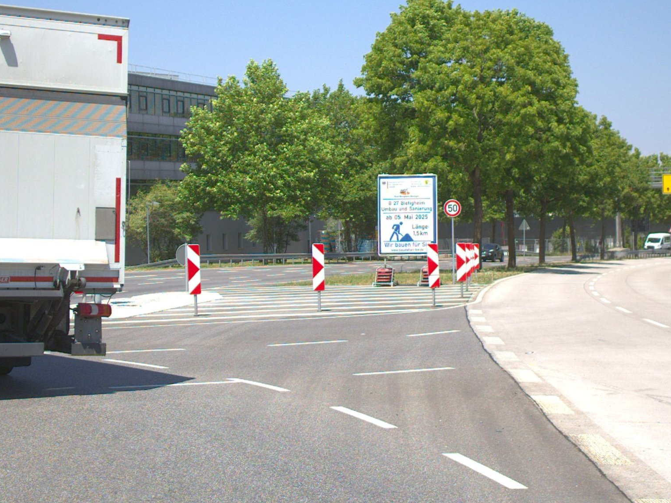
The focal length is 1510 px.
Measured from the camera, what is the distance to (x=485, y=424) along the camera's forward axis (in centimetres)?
1233

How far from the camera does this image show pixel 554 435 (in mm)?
11661

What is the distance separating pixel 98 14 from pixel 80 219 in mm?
1865

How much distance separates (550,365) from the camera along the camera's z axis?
1853 cm

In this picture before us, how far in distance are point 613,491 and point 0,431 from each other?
198 inches

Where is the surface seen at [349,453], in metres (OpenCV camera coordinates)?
(0.09, 1.40, 10.53)

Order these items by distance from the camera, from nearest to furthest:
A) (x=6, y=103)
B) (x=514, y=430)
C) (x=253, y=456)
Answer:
1. (x=253, y=456)
2. (x=514, y=430)
3. (x=6, y=103)

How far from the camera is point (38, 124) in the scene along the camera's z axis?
13344 millimetres

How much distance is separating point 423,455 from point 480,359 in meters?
8.82

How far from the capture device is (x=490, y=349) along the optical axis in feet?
68.4

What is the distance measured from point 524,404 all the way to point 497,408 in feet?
1.63

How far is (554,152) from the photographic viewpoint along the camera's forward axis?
7601 cm

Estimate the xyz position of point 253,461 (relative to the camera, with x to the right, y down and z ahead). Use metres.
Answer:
(-0.55, 1.41, 10.18)

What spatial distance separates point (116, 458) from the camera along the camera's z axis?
10150mm

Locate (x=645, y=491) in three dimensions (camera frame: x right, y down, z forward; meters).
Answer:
(1.87, 1.44, 9.12)

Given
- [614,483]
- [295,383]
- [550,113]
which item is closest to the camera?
[614,483]

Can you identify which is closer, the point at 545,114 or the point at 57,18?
the point at 57,18

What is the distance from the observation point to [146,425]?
12.0 m

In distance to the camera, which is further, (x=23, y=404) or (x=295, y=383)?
(x=295, y=383)

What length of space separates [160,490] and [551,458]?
9.73 feet

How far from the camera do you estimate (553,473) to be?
385 inches

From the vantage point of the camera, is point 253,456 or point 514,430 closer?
point 253,456

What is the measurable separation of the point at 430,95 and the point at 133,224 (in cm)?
5714
